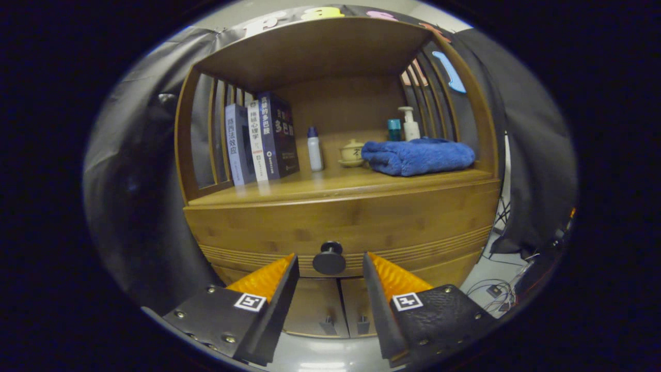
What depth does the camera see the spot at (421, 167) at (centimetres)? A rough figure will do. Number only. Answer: 22
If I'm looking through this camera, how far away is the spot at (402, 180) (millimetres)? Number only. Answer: 218
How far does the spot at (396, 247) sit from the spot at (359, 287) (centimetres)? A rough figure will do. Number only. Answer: 10
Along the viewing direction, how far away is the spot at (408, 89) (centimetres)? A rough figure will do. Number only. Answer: 44
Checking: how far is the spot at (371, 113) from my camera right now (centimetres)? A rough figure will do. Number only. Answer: 51
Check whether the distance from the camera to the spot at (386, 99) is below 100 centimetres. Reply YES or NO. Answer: YES
